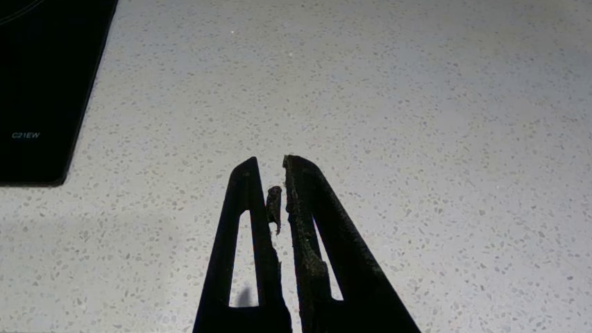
Which is nearer in depth, the point at x=560, y=145 or the point at x=400, y=276? Answer: Between the point at x=560, y=145 and the point at x=400, y=276, the one more in the foreground is the point at x=400, y=276.
Between the point at x=400, y=276 and the point at x=92, y=184, how far is it? Answer: The segment joining the point at x=92, y=184 and the point at x=400, y=276 has a length of 8 inches.
How far is the point at x=518, y=276 from me, looking through this camera? Answer: From the viewpoint of this photo, the point at x=518, y=276 is 11 inches away.
Under 5 inches from the camera, the point at x=92, y=184? Answer yes or no. Answer: No.
Compute the depth of the point at x=273, y=81 in camera coordinates. Answer: The point at x=273, y=81 is at a depth of 14 inches.
Length of the straight line joining the point at x=173, y=255 and the point at x=133, y=123? Answer: A string stretched from the point at x=173, y=255 to the point at x=133, y=123 would measure 5 inches.
Estimate, in the real 3D scene, the distance from the point at x=560, y=145 to the point at x=518, y=276. Answer: Between the point at x=560, y=145 and the point at x=518, y=276, the distance is 5 inches.
